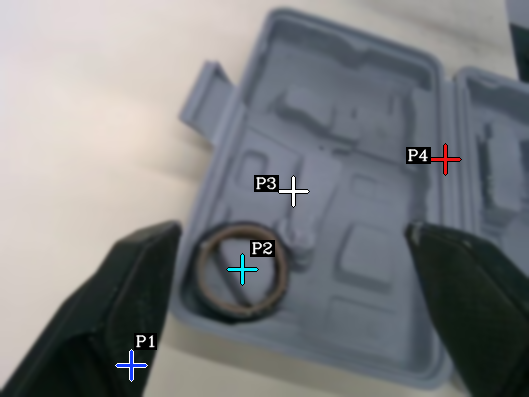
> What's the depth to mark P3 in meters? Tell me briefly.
0.160 metres, roughly.
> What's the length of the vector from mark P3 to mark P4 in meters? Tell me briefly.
Best guess: 0.085 metres.
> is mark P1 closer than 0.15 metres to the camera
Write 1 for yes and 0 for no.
1
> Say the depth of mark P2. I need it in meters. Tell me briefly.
0.140 metres.
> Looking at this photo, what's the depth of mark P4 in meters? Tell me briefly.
Depth: 0.173 metres.
